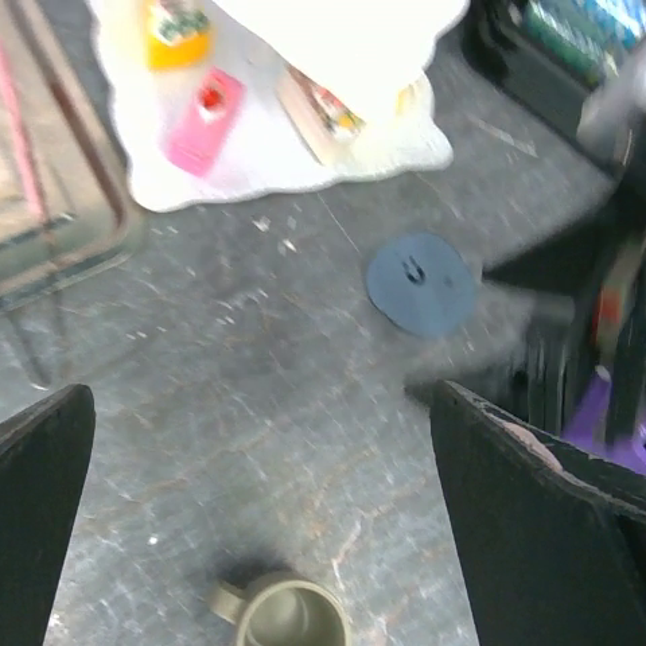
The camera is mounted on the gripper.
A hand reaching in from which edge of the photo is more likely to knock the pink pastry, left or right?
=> left
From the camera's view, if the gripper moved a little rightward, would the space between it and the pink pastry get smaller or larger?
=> larger
